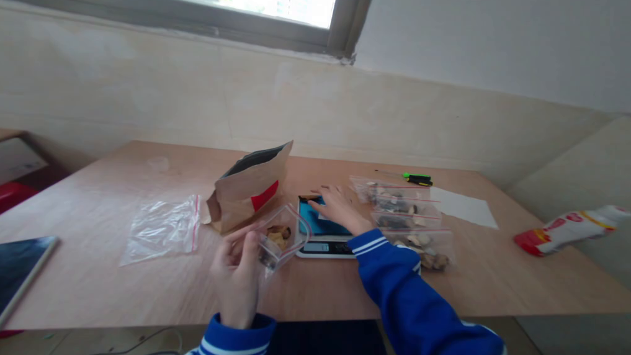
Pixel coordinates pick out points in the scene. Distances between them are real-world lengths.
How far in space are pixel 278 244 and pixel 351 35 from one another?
1.922ft

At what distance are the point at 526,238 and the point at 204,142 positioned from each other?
902 mm

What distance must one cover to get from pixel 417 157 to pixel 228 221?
66.5 centimetres

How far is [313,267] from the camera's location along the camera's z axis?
1.248 feet

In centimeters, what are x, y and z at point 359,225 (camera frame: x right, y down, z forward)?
(7.5, 10.6, 34.1)

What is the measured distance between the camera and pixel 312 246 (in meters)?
0.397

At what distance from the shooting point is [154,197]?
45.7 cm

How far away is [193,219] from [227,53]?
0.483 m

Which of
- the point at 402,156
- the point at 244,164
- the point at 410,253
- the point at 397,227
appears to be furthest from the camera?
the point at 402,156

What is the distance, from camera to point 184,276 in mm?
343

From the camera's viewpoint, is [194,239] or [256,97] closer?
[194,239]

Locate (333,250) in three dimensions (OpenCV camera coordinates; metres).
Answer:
(0.036, 0.185, 0.403)

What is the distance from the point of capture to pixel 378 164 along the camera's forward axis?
711 mm

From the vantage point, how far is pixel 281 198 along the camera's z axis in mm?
504

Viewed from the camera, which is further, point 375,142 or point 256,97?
point 375,142

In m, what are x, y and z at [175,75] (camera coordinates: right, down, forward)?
(-0.327, -0.320, 0.448)

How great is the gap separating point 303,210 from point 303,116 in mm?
335

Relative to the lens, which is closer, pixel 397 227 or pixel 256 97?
pixel 397 227

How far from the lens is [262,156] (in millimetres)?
293

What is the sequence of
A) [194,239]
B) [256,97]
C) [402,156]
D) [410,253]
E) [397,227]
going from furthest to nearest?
[402,156], [256,97], [397,227], [194,239], [410,253]

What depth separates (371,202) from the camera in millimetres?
503

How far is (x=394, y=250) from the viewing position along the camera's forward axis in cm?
31.0

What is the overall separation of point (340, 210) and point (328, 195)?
52 millimetres
